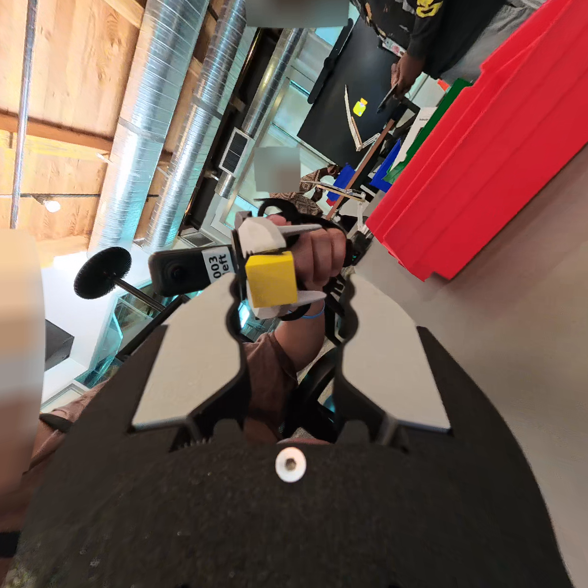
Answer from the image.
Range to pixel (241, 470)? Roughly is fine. 5 centimetres
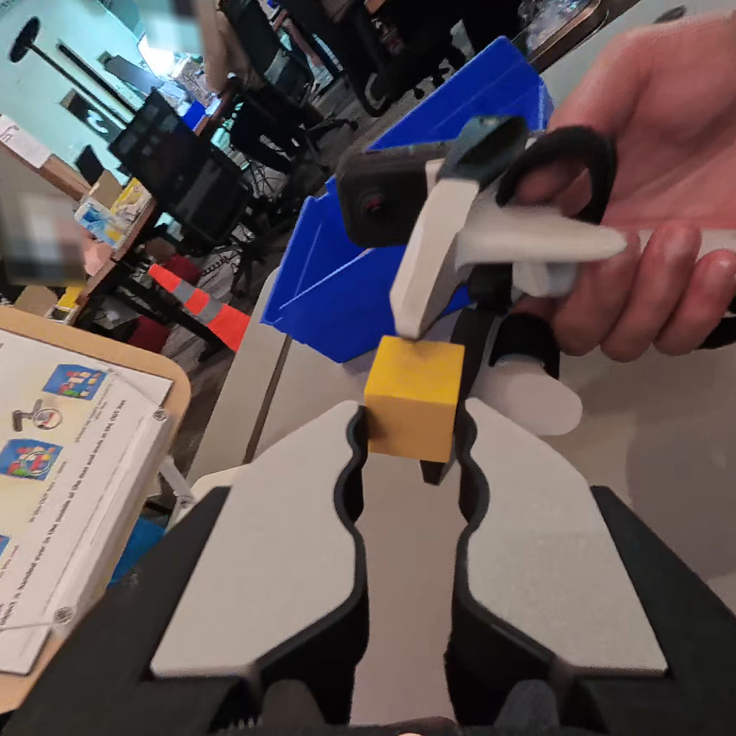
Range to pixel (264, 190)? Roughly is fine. 463 centimetres
